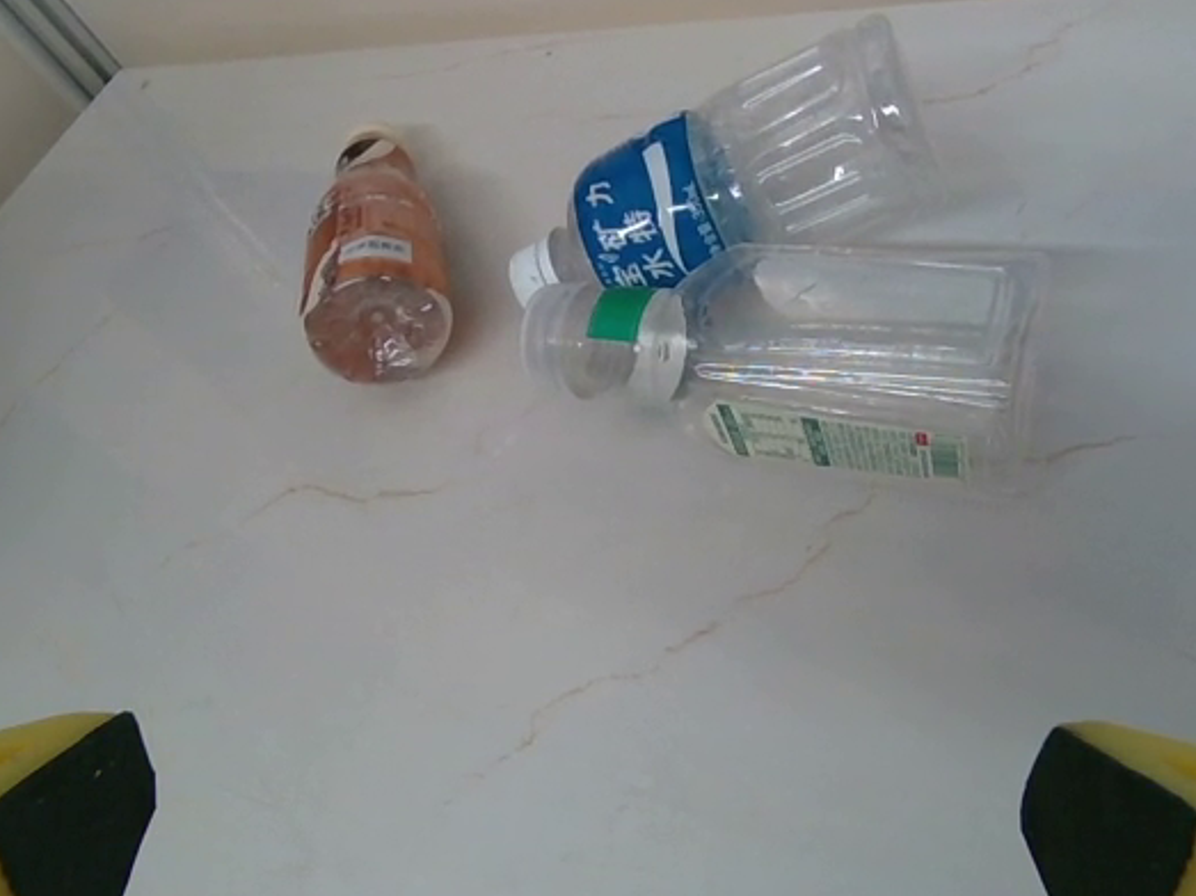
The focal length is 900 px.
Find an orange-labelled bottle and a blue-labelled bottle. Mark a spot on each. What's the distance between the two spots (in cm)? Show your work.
Orange-labelled bottle: pixel (378, 291), depth: about 33.5 cm
Blue-labelled bottle: pixel (810, 154), depth: about 29.3 cm
Difference in the image plane: about 15.5 cm
Depth difference = 33.5 - 29.3 = 4.2 cm
Distance = sqrt(difference in the image plane^2 + depth difference^2) = sqrt(15.5^2 + 4.2^2) = 16.1 cm
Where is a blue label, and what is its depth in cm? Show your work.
Position in the image: (648, 229)
Edge pixels: (580, 226), (701, 193)
Apparent size = sqrt((701 - 580)^2 + (226 - 193)^2) = 125 px
Physical size: about 4.4 cm
Depth = focal length * physical size / apparent size = 900 * 4.4 / 125 = 31.7 cm
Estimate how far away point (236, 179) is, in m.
0.528
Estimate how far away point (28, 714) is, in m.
0.356
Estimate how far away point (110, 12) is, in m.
0.651
